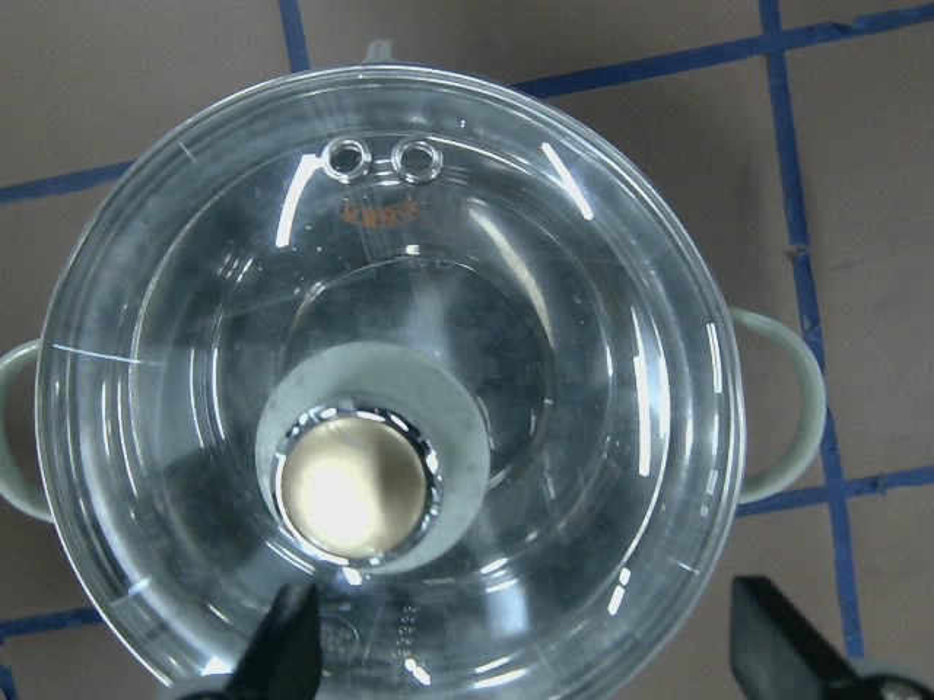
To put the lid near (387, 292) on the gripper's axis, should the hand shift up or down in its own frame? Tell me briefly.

Go up.

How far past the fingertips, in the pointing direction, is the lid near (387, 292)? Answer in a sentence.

Depth-wise, along the approach, the lid near (387, 292) lies in front of the fingers by 169 mm.

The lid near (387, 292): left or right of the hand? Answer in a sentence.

In this image, the lid near (387, 292) sits on the gripper's left.

